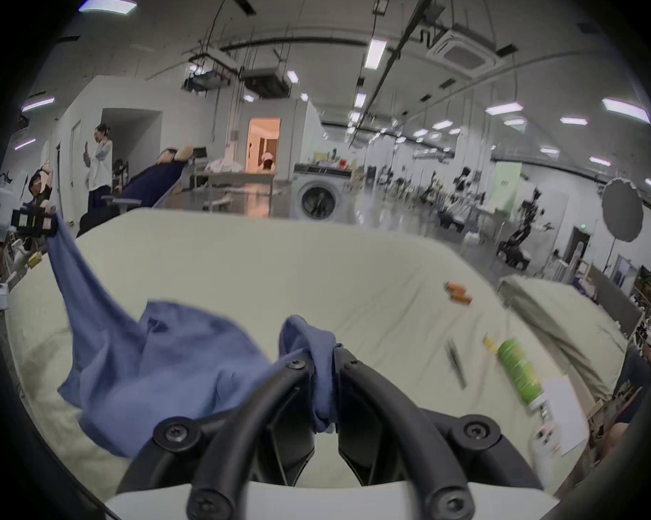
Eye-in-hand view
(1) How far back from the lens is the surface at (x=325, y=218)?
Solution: 212.5 cm
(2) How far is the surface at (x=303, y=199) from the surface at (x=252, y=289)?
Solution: 175.7 cm
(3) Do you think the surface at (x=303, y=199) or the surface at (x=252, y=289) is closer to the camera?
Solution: The surface at (x=252, y=289)
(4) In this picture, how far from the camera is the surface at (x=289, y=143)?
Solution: 598.4 cm
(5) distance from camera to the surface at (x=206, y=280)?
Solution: 45.9 cm
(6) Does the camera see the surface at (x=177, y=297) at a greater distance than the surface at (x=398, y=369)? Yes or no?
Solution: Yes
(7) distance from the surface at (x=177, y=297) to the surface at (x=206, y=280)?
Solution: 9.4 cm
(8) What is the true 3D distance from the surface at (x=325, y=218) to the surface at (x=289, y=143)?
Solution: 533.7 cm
